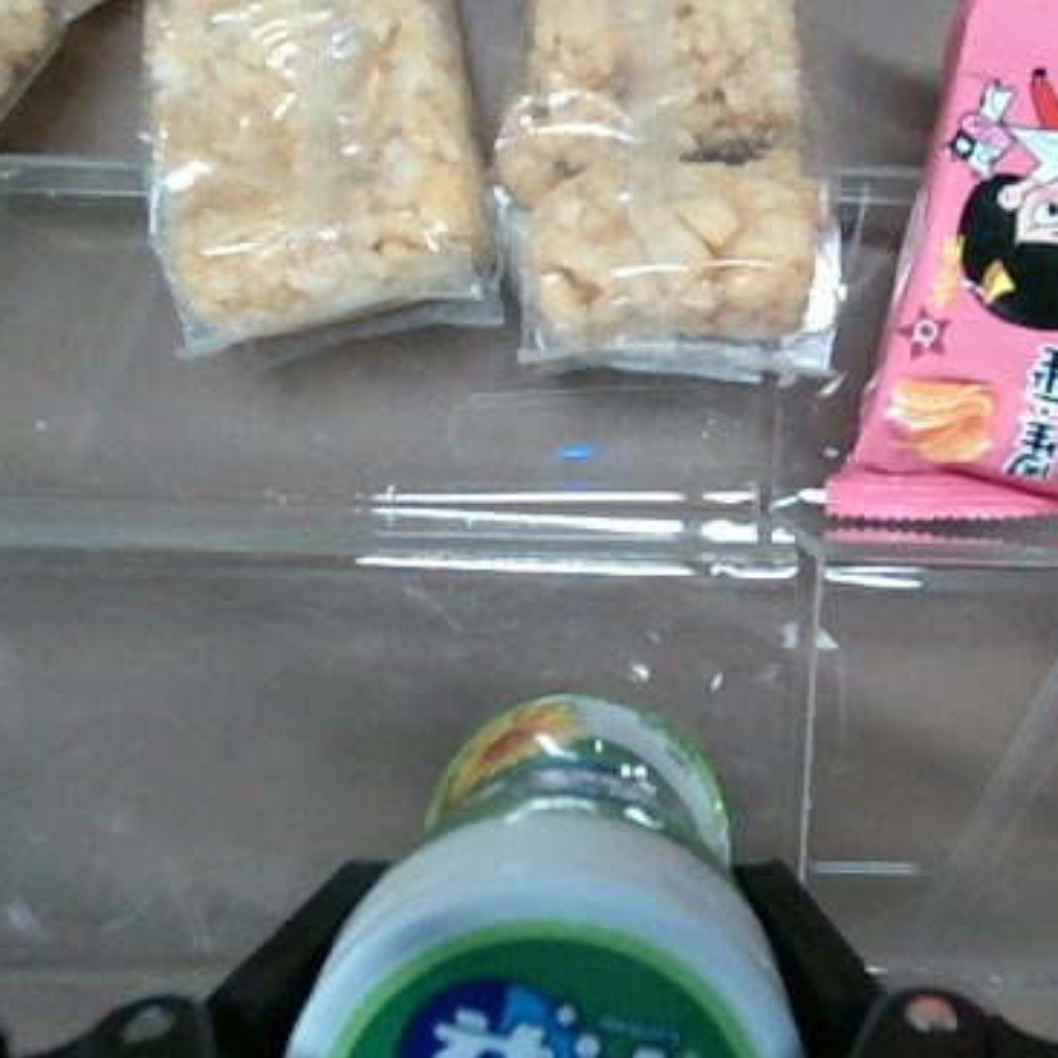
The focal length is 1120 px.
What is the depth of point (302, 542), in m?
0.276
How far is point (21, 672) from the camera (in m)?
0.276
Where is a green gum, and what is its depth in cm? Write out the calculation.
Position in the image: (556, 1004)
Edges: (330, 948), (770, 948)
Size in the image = 770 - 330 = 440 px
Physical size ≈ 4.4 cm
Depth = focal length × physical size / size in the image = 1120 × 4.4 / 440 = 11.2 cm
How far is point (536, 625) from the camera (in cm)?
27.9
